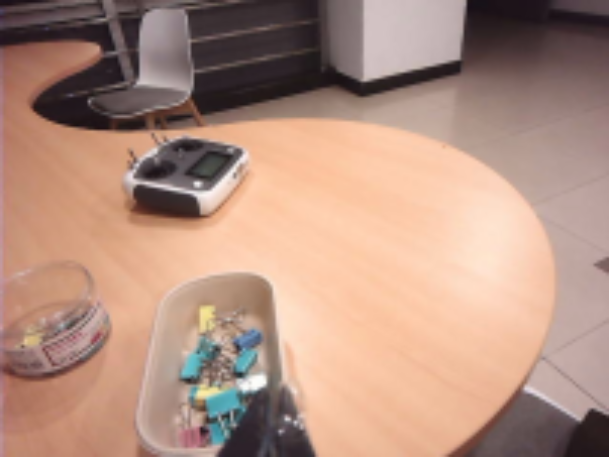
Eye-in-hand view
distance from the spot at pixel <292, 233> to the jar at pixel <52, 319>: 29 centimeters
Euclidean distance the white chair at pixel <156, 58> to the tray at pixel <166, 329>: 214 centimeters
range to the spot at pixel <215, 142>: 73 centimeters
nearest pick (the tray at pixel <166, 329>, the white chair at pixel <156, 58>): the tray
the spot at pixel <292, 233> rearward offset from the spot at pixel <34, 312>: 15 centimeters
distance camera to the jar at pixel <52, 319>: 41 centimeters
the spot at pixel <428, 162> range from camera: 73 centimeters
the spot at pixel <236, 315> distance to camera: 45 centimeters
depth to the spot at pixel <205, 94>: 327 centimeters
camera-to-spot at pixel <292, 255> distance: 55 centimeters
